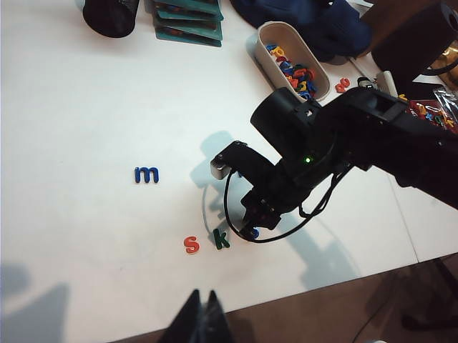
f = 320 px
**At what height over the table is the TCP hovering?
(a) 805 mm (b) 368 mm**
(b)

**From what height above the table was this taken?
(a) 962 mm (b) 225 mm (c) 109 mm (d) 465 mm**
(d)

